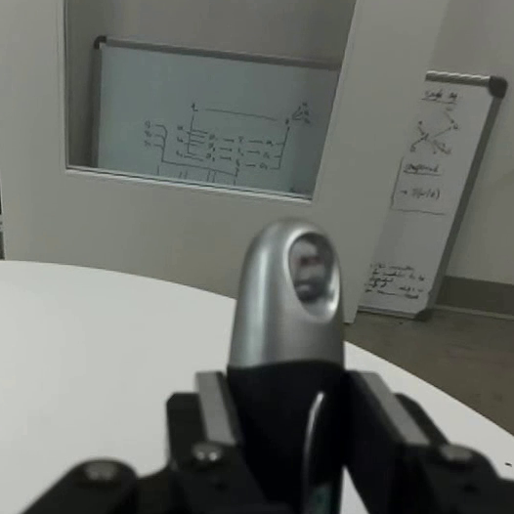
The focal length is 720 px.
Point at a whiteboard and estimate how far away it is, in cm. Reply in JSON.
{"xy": [449, 130], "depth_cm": 168.1}
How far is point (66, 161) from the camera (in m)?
1.758
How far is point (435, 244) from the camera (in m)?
1.869
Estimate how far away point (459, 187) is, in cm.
176.1
